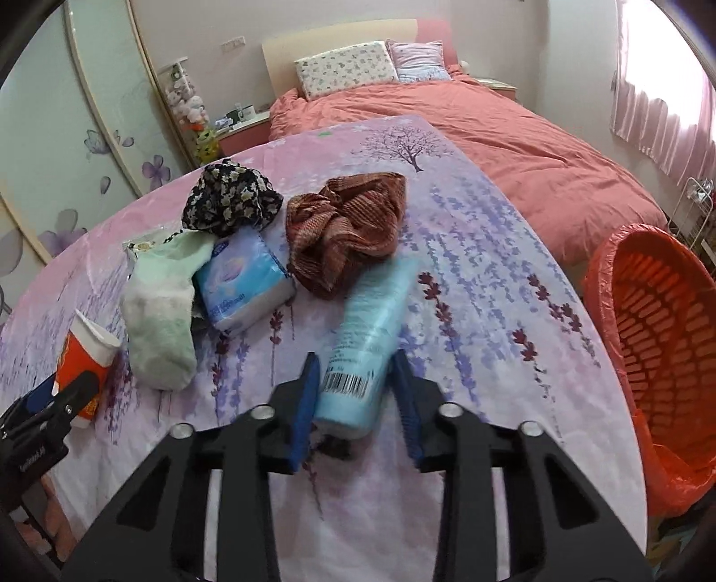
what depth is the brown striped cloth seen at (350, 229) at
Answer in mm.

In camera coordinates, the brown striped cloth seen at (350, 229) has a depth of 144 mm.

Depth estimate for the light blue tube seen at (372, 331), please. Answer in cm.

The depth of the light blue tube seen at (372, 331) is 11.9 cm.

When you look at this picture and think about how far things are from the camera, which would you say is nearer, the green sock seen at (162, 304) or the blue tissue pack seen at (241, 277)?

Between the green sock seen at (162, 304) and the blue tissue pack seen at (241, 277), the lens is nearest to the green sock.

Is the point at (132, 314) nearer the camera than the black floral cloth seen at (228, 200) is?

Yes

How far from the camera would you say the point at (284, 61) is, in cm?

Relative to the camera, the point at (284, 61) sits at a depth of 139.9 cm.

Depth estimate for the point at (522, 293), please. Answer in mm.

Looking through the camera, the point at (522, 293) is about 139 mm away.

